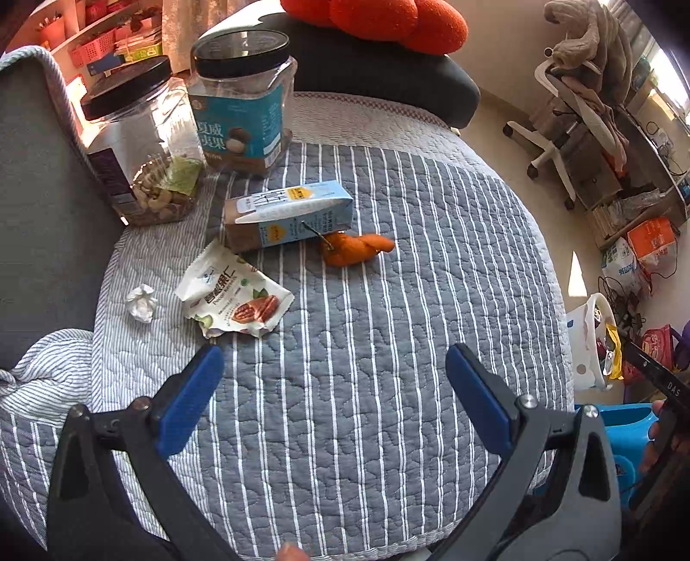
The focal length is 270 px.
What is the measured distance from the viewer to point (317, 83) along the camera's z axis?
37.7 centimetres

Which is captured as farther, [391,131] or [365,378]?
[391,131]

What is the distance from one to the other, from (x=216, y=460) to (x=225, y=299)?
0.151 metres

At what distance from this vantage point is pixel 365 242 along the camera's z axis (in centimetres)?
26.0

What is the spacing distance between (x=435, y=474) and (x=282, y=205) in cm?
30.6

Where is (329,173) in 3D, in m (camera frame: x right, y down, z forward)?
(-0.004, -0.121, 0.312)

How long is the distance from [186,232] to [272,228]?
10.5cm

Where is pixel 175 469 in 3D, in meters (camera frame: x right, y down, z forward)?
(-0.143, 0.180, 0.158)

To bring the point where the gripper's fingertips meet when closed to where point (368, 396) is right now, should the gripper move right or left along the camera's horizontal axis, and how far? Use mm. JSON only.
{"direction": "right", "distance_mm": 32}

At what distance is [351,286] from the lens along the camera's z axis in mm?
266

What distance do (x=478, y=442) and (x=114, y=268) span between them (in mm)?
436

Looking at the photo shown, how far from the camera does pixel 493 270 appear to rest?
0.311 metres

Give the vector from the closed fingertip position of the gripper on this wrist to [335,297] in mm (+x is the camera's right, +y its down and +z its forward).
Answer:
(3, -9, 127)

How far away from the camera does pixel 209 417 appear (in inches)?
7.39

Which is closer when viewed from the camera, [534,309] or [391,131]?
[534,309]

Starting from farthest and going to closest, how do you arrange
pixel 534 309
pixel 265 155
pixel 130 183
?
pixel 534 309
pixel 265 155
pixel 130 183

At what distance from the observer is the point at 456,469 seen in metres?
0.201

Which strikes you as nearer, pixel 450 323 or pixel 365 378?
pixel 365 378

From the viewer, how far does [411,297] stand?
275mm

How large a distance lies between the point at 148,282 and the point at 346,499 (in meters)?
0.285

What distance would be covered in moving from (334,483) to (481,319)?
0.239 metres

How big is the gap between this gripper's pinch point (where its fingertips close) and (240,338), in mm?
126

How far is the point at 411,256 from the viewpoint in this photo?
0.294 meters

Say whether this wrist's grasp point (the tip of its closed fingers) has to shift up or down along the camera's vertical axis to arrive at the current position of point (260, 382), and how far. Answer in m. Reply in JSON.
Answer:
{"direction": "down", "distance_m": 0.062}

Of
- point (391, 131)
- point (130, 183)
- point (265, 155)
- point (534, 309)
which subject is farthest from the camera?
point (391, 131)

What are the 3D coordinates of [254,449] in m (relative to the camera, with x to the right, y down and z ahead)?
(-0.068, 0.154, 0.185)

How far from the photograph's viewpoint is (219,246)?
0.238 m
